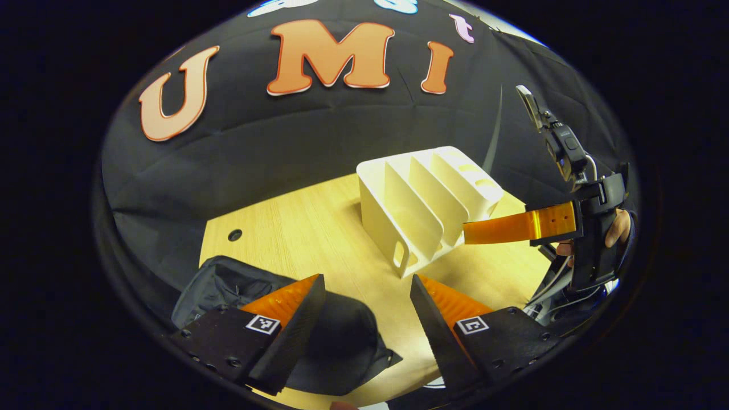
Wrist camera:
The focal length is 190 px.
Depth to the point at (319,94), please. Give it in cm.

41.9

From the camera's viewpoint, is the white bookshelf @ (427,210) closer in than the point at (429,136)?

yes

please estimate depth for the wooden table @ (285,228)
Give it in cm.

50.6

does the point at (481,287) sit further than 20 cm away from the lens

yes

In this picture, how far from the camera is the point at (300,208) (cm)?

57.7

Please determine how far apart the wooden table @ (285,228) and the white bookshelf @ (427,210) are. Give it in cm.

40.1

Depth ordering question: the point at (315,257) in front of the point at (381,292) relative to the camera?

no

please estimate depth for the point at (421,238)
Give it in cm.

39.7

